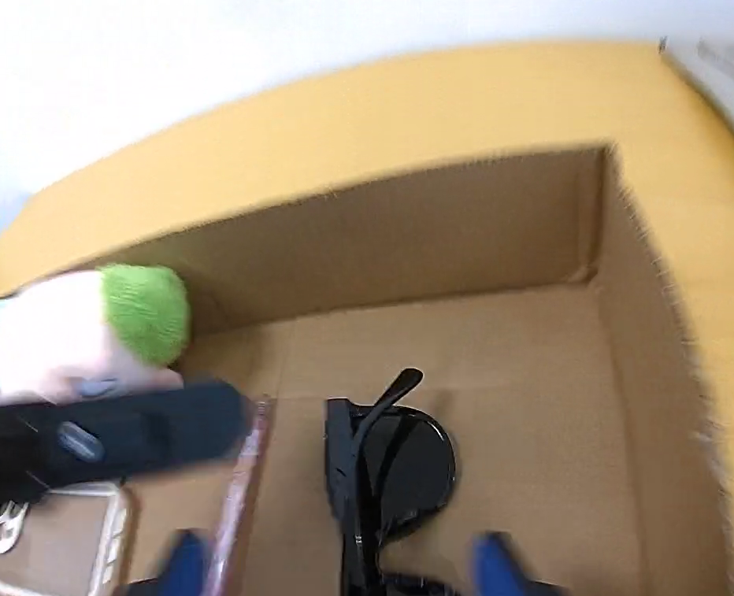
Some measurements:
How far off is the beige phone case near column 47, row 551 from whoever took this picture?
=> 7.2 inches
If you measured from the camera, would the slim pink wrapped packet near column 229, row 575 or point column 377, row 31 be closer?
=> the slim pink wrapped packet near column 229, row 575
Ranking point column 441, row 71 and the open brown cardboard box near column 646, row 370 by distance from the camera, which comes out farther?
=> point column 441, row 71
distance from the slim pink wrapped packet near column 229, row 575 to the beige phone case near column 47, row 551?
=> 4.6 inches
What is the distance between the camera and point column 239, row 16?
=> 22.3 inches
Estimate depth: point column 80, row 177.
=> 25.7 inches
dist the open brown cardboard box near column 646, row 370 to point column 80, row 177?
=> 30.4 inches
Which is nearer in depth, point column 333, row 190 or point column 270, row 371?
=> point column 333, row 190
